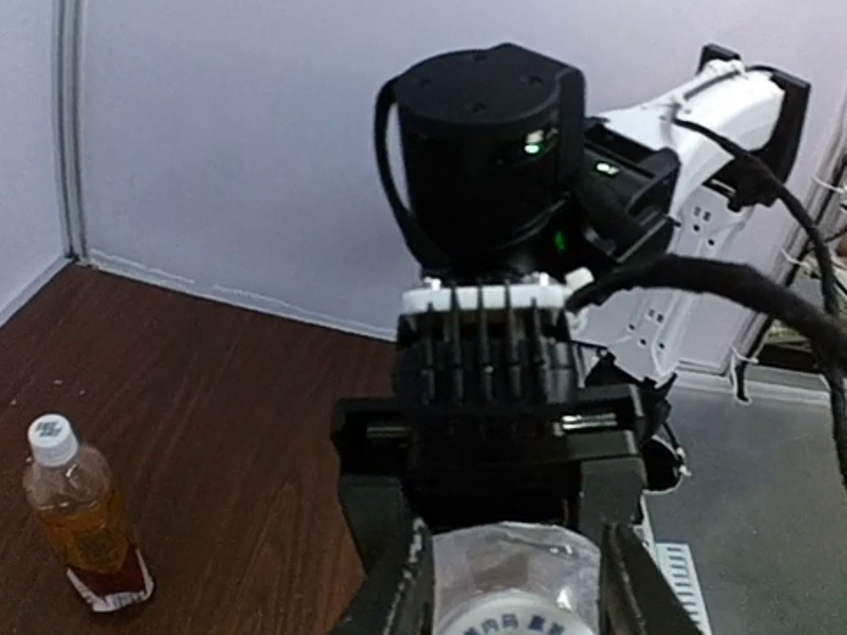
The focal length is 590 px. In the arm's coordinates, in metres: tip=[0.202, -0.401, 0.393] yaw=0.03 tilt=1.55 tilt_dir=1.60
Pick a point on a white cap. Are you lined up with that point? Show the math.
White cap: at (51, 437)
Where the gripper would land, going straight down: below the image
Error right in the image ≈ -0.243 m
Error up in the image ≈ 0.129 m
Image right, in the arm's axes = (cos(yaw), sin(yaw)) = (cos(0.03), sin(0.03)) = (1.000, 0.030)
Image up, in the arm's axes = (-sin(yaw), cos(yaw)) = (-0.030, 1.000)
Move = error right × image right + error up × image up = -0.243 × (1.000, 0.030) + 0.129 × (-0.030, 1.000) = (-0.247, 0.122) m
New position = tip + move = (0.202, -0.401) + (-0.247, 0.122) = (-0.045, -0.279) m
Distance to move = √((-0.247)² + 0.122²) = 0.275 m
Lined up (within 0.02 m)? 0.275 ≥ 0.02, so no
